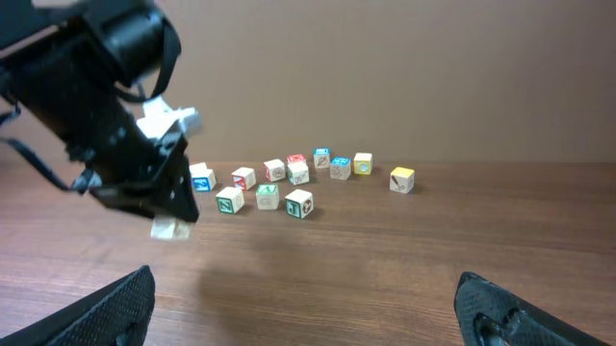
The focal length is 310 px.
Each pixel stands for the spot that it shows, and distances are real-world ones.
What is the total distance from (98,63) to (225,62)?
0.377 m

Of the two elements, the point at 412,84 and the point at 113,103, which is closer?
the point at 113,103

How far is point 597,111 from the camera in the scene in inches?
20.06

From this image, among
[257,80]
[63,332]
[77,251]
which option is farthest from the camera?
[257,80]

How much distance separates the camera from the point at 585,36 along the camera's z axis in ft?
1.539

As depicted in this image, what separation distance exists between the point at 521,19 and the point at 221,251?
0.561m

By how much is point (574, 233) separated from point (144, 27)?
0.519 m

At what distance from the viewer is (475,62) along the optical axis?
51.4 cm

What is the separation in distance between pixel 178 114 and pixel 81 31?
118 mm

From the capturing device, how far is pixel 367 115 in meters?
0.591

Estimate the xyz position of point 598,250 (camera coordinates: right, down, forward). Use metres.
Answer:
(0.335, 0.090, 0.354)

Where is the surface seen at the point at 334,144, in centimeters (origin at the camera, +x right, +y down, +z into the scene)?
(5.9, -5.5, 63.0)

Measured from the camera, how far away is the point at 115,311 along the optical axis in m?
0.076

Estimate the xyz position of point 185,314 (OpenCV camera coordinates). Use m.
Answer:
(-0.124, 0.148, 0.322)

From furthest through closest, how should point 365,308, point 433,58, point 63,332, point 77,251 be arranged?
point 433,58
point 77,251
point 365,308
point 63,332

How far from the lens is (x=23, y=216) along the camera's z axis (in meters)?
0.541

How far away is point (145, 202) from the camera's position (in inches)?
11.06

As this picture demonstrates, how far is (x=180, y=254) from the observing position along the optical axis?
412mm

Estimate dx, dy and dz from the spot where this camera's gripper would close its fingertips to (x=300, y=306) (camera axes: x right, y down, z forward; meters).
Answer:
(-0.004, 0.103, 0.225)

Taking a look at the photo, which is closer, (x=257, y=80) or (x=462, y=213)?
(x=462, y=213)

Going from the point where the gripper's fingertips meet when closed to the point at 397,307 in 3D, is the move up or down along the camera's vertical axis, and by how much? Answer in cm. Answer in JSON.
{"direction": "down", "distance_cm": 9.9}

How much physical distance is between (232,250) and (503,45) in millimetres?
522

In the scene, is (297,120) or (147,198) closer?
(147,198)

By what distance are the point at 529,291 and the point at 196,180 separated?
50.3cm

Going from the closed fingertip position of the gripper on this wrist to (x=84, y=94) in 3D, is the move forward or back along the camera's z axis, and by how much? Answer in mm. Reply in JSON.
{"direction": "forward", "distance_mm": 137}

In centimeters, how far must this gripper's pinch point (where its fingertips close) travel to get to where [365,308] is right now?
24.5

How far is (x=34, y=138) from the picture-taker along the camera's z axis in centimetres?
77.4
